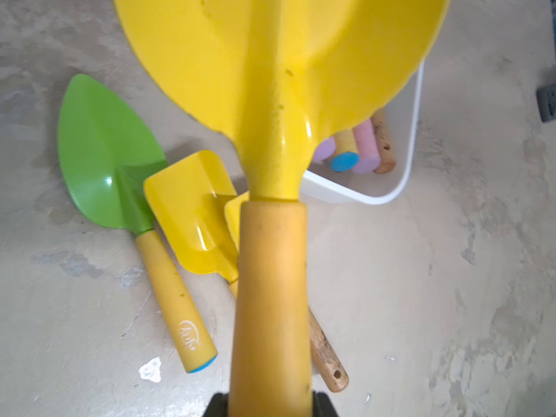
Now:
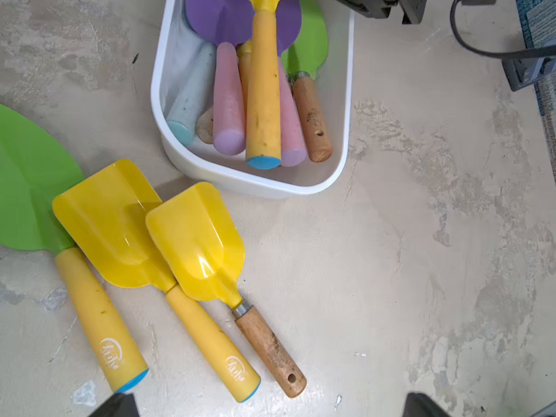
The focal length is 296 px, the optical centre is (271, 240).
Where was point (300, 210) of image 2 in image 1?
[349, 216]
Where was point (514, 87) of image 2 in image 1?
[544, 119]
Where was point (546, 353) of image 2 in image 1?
[546, 373]
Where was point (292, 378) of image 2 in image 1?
[337, 374]
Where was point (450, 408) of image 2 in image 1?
[461, 415]
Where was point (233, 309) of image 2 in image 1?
hidden
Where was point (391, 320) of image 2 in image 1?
[419, 329]
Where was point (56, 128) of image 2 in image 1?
[142, 110]
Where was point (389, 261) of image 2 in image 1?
[421, 273]
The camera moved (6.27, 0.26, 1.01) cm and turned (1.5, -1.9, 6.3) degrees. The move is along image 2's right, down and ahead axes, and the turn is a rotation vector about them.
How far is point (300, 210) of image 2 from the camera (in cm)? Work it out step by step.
In image 1: (349, 216)
Lens distortion: small
With the camera's turn undone = (349, 216) rotated by (-1.5, 1.9, -6.3) degrees = (357, 215)
Shift in x = 357 - 300 = 57 px
Pixels from centre = 357 - 271 = 86 px
Depth = (focal length * move right - pixels from centre * move ahead) / shift = (296 * 6.27 - 86 * 1.01) / 57 = (1855.92 - 86.86) / 57 = 1769.06 / 57 = 31.0 cm
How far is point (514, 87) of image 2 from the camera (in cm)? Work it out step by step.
In image 1: (544, 119)
Lens distortion: small, but non-square pixels can throw off triangulation
Depth: about 50.3 cm
